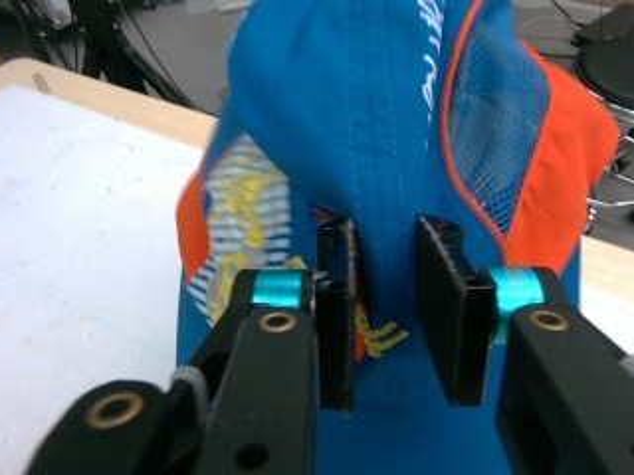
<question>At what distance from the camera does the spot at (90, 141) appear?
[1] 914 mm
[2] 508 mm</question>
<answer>[2] 508 mm</answer>
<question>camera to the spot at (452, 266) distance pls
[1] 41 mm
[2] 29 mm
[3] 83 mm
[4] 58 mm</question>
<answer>[3] 83 mm</answer>
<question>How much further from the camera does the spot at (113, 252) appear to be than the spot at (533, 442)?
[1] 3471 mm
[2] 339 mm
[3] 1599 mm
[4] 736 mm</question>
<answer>[2] 339 mm</answer>
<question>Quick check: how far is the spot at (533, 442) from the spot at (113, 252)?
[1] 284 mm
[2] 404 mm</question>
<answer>[2] 404 mm</answer>
